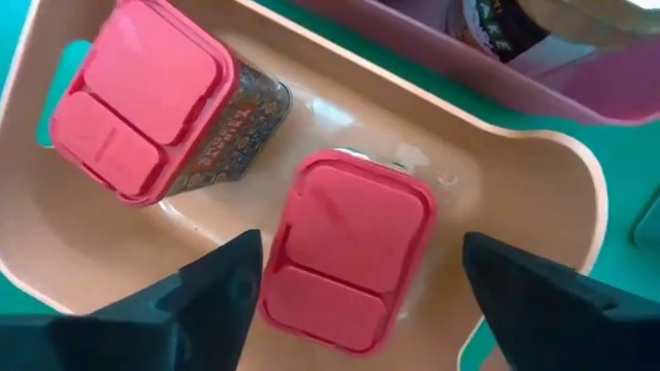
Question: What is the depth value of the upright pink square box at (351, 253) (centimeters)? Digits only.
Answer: 10.7

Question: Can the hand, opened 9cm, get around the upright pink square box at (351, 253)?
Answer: yes

